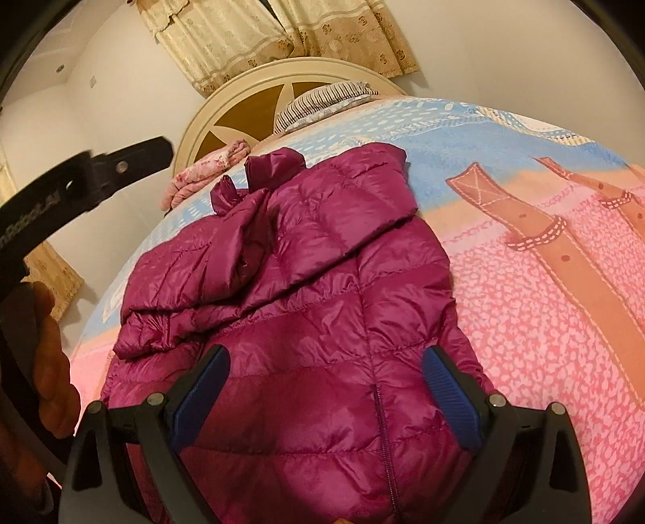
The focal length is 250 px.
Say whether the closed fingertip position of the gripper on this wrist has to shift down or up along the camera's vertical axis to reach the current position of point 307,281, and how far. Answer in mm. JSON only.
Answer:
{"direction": "up", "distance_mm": 35}

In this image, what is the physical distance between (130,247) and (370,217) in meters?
2.285

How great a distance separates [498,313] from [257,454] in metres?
0.139

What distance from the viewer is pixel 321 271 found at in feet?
0.584

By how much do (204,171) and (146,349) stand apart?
1218 millimetres

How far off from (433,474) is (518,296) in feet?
0.314

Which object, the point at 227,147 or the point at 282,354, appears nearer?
the point at 282,354

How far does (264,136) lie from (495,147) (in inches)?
63.10

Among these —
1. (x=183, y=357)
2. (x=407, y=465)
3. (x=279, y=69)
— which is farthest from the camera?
(x=279, y=69)

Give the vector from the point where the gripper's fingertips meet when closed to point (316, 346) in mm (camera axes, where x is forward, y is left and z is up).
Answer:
(8, 6, -1)

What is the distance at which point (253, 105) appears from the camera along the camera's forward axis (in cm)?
130.5

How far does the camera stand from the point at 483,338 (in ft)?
0.324

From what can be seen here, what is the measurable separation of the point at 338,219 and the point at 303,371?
11.2cm

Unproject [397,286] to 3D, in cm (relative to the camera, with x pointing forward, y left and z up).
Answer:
(13.8, -4.1, -0.4)

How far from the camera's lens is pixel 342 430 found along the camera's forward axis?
9.5 centimetres

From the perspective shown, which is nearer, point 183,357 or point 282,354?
point 282,354

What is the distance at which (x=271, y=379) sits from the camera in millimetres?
132

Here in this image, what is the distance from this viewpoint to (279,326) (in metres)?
0.162

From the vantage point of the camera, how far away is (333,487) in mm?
75

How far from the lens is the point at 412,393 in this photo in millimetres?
97

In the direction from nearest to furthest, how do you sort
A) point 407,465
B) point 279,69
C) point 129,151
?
point 407,465
point 129,151
point 279,69

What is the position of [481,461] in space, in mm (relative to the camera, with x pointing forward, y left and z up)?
(40, -38, -45)

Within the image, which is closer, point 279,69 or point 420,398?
point 420,398

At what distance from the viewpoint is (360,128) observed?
0.548 meters

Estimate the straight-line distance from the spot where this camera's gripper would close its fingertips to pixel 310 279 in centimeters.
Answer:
6.4

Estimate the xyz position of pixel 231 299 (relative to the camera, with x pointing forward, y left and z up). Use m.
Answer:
(0.193, 0.076, -0.016)

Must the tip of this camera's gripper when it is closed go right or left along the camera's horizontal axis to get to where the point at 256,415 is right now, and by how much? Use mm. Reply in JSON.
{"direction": "left", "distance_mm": 39}
